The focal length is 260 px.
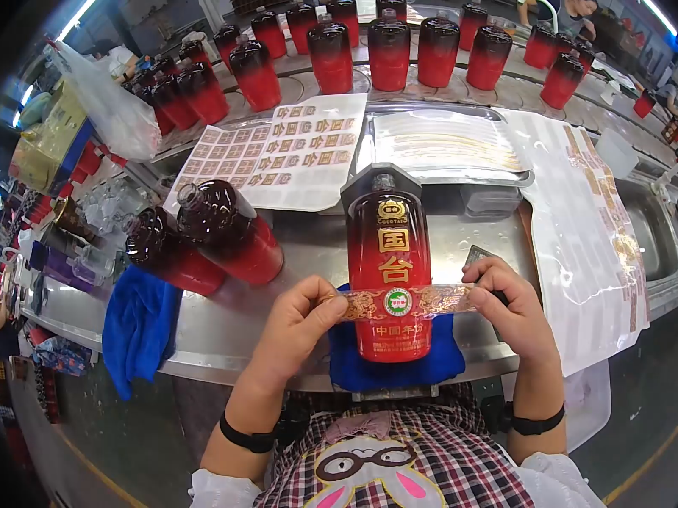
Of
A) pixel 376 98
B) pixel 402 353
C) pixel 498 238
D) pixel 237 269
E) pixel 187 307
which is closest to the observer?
pixel 402 353

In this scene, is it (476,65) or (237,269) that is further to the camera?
(476,65)

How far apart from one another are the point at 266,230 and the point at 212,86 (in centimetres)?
41.5

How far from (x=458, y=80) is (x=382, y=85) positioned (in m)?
0.197

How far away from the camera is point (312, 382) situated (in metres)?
0.348

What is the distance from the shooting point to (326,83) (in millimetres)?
471

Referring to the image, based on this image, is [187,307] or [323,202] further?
[187,307]

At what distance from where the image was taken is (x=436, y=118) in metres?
0.392

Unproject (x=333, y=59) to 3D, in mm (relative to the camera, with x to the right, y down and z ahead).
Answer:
(-20, -387, 412)

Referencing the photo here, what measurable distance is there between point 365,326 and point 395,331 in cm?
3.1

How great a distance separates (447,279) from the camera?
0.333 meters

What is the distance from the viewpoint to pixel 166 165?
516mm

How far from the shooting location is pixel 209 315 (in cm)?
39.8

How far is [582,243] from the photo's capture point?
313mm

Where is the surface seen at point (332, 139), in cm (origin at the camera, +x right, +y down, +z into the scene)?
(-1.3, -18.1, 38.6)

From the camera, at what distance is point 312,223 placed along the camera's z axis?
39.7 centimetres

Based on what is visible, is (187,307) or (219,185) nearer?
(219,185)

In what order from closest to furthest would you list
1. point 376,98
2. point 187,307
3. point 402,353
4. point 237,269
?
point 402,353, point 237,269, point 187,307, point 376,98

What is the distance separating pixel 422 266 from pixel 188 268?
0.980 feet

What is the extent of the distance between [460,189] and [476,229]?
0.234 ft

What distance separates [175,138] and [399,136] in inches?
21.54

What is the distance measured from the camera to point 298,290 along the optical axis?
0.801ft

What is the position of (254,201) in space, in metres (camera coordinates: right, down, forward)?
(-0.119, -0.075, 0.351)
